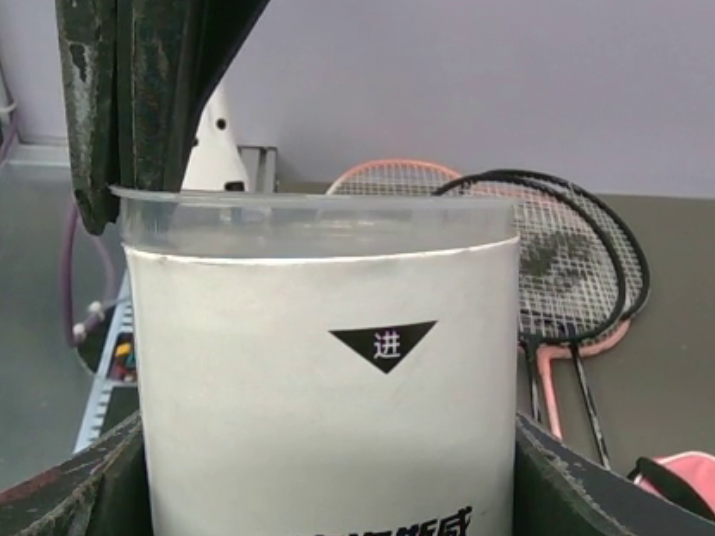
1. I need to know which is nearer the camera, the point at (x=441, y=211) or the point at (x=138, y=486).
the point at (x=441, y=211)
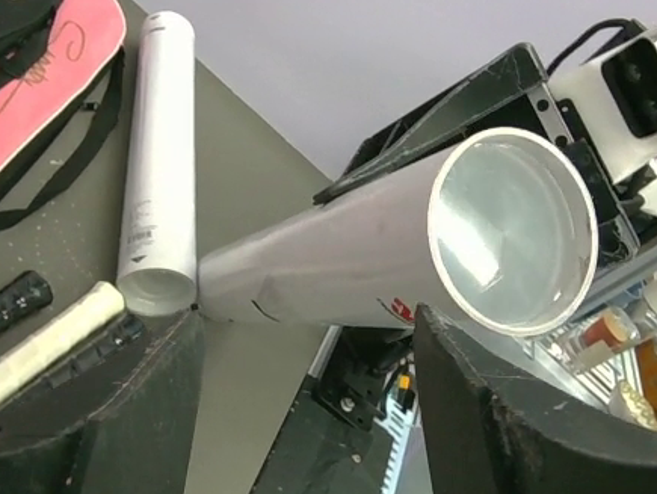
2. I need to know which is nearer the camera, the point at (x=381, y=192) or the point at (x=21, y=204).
the point at (x=381, y=192)
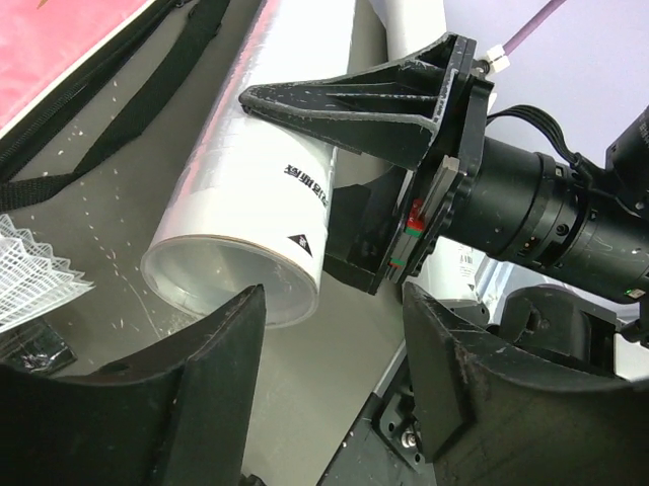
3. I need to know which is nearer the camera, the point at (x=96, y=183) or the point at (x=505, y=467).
the point at (x=505, y=467)
